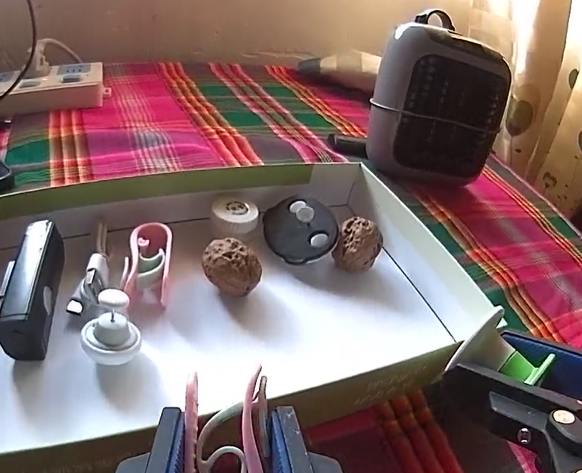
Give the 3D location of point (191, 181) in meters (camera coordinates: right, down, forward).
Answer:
(-0.055, -0.032, 0.245)

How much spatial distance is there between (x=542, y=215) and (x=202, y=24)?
0.468 m

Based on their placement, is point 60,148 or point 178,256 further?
point 60,148

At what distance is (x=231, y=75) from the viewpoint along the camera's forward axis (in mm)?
519

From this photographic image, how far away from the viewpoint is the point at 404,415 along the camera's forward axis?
18.7 cm

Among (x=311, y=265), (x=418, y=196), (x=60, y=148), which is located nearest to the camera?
(x=311, y=265)

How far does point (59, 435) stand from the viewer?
13.9 centimetres

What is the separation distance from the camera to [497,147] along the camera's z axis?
1.787ft

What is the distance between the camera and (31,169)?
0.905 feet

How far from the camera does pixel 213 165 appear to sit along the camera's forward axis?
0.324 m

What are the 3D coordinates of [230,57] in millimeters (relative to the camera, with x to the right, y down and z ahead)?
(-76, -252, 582)

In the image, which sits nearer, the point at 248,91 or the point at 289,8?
the point at 248,91

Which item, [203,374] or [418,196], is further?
[418,196]

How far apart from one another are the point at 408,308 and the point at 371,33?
536mm

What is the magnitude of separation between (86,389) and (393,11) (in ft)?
2.216

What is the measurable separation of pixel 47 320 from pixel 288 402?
0.362 ft

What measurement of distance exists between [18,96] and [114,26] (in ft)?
0.678

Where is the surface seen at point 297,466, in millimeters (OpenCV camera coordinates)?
(3, 49, 86)

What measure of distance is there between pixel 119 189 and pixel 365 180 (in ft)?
0.511

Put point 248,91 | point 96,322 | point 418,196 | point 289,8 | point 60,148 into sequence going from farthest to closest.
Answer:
point 289,8, point 248,91, point 418,196, point 60,148, point 96,322

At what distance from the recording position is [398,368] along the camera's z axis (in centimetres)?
16.8

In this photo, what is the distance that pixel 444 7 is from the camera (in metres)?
0.651

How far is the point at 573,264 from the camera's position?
0.349 meters
